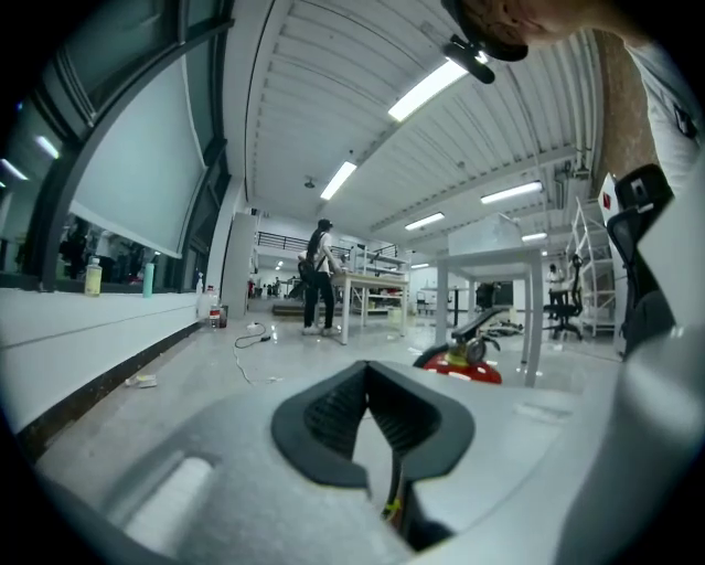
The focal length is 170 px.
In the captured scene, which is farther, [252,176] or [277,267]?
[277,267]

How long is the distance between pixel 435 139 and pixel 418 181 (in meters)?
0.987

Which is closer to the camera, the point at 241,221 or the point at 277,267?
the point at 241,221

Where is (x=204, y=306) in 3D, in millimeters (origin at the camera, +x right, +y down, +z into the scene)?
(-1595, 260, 1464)

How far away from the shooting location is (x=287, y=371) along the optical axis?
93.8 centimetres

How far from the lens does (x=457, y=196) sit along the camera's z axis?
2880 millimetres

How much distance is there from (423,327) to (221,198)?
4.134 meters

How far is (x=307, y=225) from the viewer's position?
5127 millimetres

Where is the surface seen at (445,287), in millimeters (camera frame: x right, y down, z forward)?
(513, 29, 848)

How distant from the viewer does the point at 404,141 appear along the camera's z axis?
1.927m

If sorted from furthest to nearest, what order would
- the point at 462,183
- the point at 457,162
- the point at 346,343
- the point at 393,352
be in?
the point at 462,183 > the point at 457,162 > the point at 346,343 > the point at 393,352

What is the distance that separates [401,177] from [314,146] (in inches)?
63.00

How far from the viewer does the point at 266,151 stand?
215.2 cm

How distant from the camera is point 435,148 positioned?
1933 mm

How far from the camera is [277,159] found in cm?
235.4

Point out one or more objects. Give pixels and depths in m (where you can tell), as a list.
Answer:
- person (320,276): 1.913 m
- extinguisher (463,360)

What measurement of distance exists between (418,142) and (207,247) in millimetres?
3587

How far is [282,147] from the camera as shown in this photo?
6.898 feet
